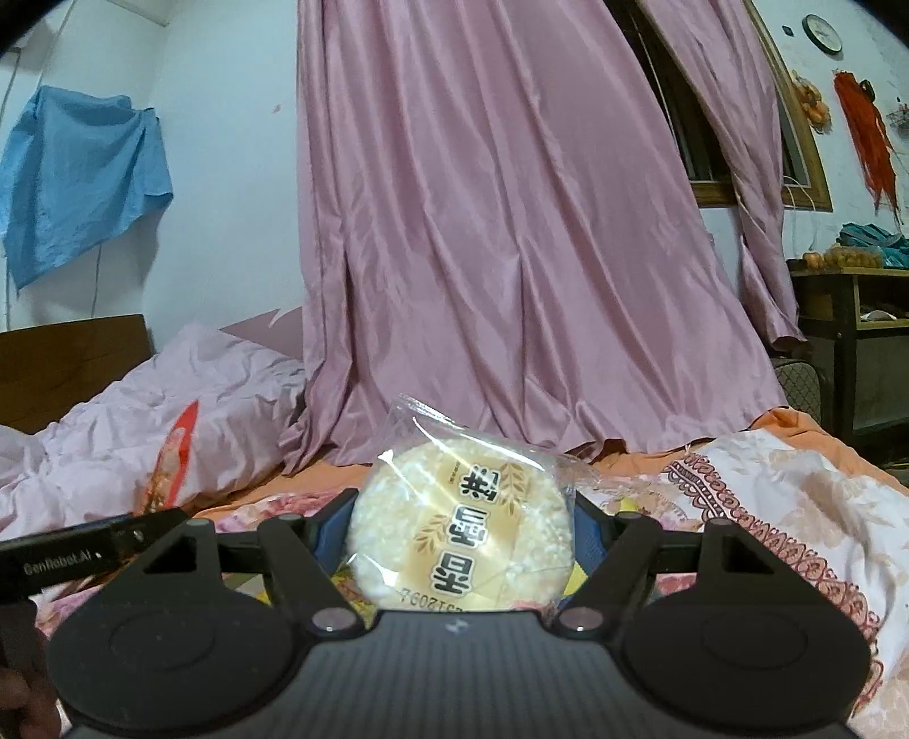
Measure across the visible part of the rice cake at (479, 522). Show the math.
Actual size ~ 6.6 cm
Endpoints: (350, 525), (572, 521)
Apparent size = sqrt((572 - 350)**2 + (525 - 521)**2) = 222 px
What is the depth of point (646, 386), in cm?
80.2
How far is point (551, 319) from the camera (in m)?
0.86
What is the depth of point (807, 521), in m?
0.27
